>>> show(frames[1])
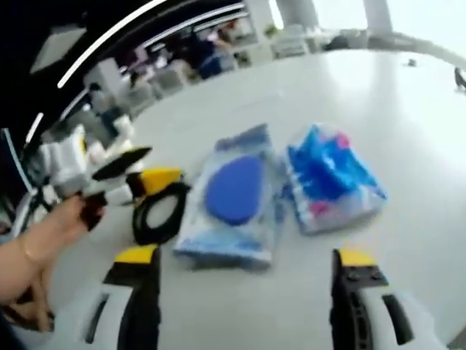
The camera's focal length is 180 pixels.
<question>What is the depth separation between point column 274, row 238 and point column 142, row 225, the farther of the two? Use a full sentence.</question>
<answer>The depth gap between point column 274, row 238 and the farther point column 142, row 225 is 74 mm.</answer>
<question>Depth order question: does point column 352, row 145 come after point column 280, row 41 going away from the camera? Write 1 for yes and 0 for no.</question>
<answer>0</answer>
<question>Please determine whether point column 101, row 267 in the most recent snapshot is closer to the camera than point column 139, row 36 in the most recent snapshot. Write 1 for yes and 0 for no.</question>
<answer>1</answer>
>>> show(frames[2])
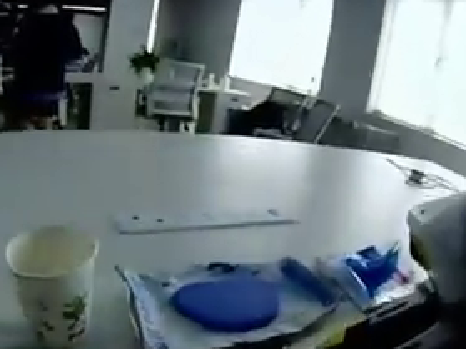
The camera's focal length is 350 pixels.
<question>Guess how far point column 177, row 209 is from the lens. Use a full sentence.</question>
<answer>The photo places point column 177, row 209 at a depth of 527 mm.</answer>
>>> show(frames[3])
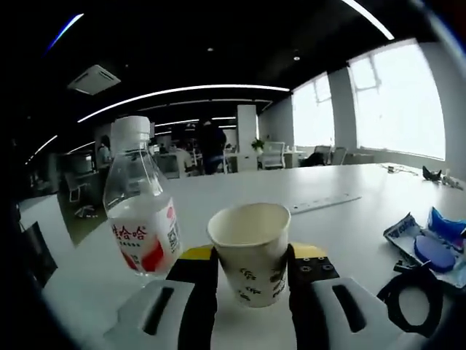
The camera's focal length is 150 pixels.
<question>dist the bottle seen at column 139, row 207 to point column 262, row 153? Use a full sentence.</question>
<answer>The segment joining the bottle seen at column 139, row 207 and point column 262, row 153 has a length of 3110 mm.</answer>
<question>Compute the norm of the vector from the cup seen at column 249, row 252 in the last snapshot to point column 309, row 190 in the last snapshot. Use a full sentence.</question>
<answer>The distance of the cup seen at column 249, row 252 in the last snapshot from point column 309, row 190 in the last snapshot is about 460 mm.</answer>
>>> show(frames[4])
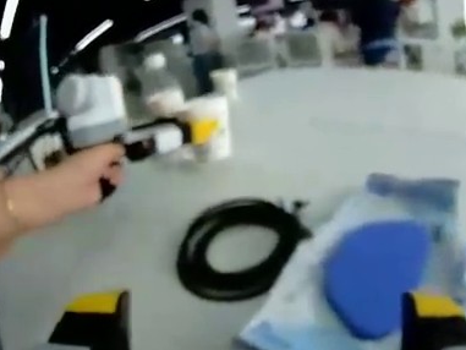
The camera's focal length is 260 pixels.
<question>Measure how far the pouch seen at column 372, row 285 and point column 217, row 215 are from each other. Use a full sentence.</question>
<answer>The 3D distance between the pouch seen at column 372, row 285 and point column 217, row 215 comes to 159 mm.</answer>
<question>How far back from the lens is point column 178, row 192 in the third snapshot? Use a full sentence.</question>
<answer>From the lens, point column 178, row 192 in the third snapshot is about 527 mm away.</answer>
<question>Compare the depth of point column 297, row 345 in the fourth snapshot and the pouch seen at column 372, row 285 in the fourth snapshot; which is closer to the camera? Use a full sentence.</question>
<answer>Measured from the camera, the closer of point column 297, row 345 in the fourth snapshot and the pouch seen at column 372, row 285 in the fourth snapshot is point column 297, row 345 in the fourth snapshot.</answer>
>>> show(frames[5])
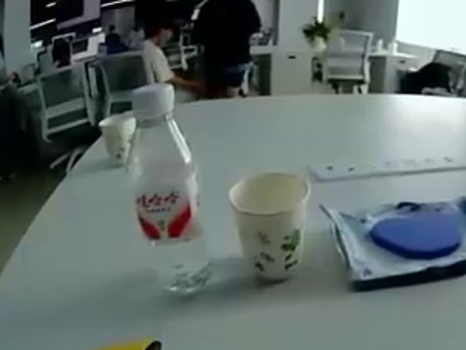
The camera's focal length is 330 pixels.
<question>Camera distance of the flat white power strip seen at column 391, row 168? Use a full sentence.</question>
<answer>From the viewpoint of this photo, the flat white power strip seen at column 391, row 168 is 476 mm away.</answer>
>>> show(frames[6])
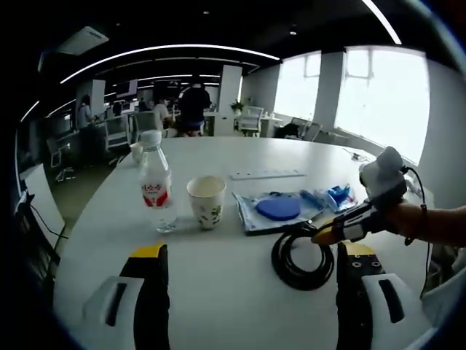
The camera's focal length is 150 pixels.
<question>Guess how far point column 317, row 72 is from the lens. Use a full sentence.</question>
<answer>Seen from the camera, point column 317, row 72 lies at a depth of 2523 mm.</answer>
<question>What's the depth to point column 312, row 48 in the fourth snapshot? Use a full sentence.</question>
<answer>Looking through the camera, point column 312, row 48 in the fourth snapshot is about 2208 mm away.</answer>
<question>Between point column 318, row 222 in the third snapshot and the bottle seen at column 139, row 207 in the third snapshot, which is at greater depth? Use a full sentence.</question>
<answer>Out of point column 318, row 222 in the third snapshot and the bottle seen at column 139, row 207 in the third snapshot, the one further from the camera is point column 318, row 222 in the third snapshot.</answer>
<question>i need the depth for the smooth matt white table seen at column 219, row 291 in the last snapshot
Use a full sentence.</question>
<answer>The depth of the smooth matt white table seen at column 219, row 291 in the last snapshot is 168 mm.</answer>
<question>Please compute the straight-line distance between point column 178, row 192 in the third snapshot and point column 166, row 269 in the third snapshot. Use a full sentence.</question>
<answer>A straight line from point column 178, row 192 in the third snapshot to point column 166, row 269 in the third snapshot would be 480 mm long.</answer>
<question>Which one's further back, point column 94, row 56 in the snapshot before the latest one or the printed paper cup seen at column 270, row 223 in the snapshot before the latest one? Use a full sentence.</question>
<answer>Of point column 94, row 56 in the snapshot before the latest one and the printed paper cup seen at column 270, row 223 in the snapshot before the latest one, the more remote from the camera is point column 94, row 56 in the snapshot before the latest one.</answer>
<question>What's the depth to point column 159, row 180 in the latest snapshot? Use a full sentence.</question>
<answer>The distance from the camera to point column 159, row 180 in the latest snapshot is 200 mm.</answer>
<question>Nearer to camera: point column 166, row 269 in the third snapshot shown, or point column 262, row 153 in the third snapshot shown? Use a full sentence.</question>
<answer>Between point column 166, row 269 in the third snapshot shown and point column 262, row 153 in the third snapshot shown, the one that comes first in depth is point column 166, row 269 in the third snapshot shown.</answer>
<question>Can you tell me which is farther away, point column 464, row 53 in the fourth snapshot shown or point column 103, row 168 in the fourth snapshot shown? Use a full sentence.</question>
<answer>Of point column 464, row 53 in the fourth snapshot shown and point column 103, row 168 in the fourth snapshot shown, the one farther from the camera is point column 464, row 53 in the fourth snapshot shown.</answer>
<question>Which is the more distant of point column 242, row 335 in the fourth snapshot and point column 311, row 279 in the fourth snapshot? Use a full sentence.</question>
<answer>Of point column 242, row 335 in the fourth snapshot and point column 311, row 279 in the fourth snapshot, the camera is farther from point column 311, row 279 in the fourth snapshot.</answer>
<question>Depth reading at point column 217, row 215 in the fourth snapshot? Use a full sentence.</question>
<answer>Looking through the camera, point column 217, row 215 in the fourth snapshot is about 256 mm away.</answer>
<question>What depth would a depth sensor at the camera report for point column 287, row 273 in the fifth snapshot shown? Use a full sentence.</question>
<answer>The distance between the lens and point column 287, row 273 in the fifth snapshot shown is 285 mm.</answer>
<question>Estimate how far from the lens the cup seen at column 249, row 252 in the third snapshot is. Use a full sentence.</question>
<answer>From the lens, the cup seen at column 249, row 252 in the third snapshot is about 81 mm away.</answer>
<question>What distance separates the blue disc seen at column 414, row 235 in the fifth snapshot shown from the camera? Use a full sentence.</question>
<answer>The photo places the blue disc seen at column 414, row 235 in the fifth snapshot shown at a depth of 298 mm.</answer>
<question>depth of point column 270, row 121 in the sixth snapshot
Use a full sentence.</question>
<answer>The estimated depth of point column 270, row 121 in the sixth snapshot from the camera is 3167 mm.</answer>
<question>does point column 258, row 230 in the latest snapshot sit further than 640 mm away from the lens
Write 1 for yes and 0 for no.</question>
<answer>0</answer>
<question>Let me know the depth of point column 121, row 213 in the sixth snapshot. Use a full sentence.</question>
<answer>The estimated depth of point column 121, row 213 in the sixth snapshot from the camera is 256 mm.</answer>
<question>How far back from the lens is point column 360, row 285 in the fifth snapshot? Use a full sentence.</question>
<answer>The depth of point column 360, row 285 in the fifth snapshot is 264 mm.</answer>
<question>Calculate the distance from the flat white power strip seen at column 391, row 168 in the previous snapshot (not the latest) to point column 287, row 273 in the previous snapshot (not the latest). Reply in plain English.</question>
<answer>Straight-line distance, the flat white power strip seen at column 391, row 168 in the previous snapshot (not the latest) to point column 287, row 273 in the previous snapshot (not the latest): 297 mm.</answer>
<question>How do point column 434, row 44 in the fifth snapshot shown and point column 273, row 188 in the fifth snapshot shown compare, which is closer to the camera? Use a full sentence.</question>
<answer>In the comparison between point column 434, row 44 in the fifth snapshot shown and point column 273, row 188 in the fifth snapshot shown, the closer to the camera is point column 273, row 188 in the fifth snapshot shown.</answer>
